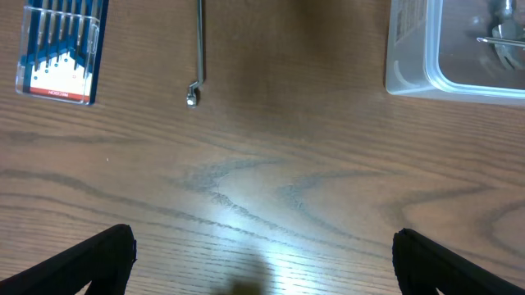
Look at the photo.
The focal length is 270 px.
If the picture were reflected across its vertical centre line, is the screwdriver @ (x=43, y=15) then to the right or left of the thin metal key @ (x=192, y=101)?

Right.

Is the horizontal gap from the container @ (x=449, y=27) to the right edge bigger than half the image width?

No.

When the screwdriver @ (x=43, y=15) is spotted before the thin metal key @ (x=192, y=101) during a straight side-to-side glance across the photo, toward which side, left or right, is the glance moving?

Right.

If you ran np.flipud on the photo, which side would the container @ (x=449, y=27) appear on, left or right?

Right.

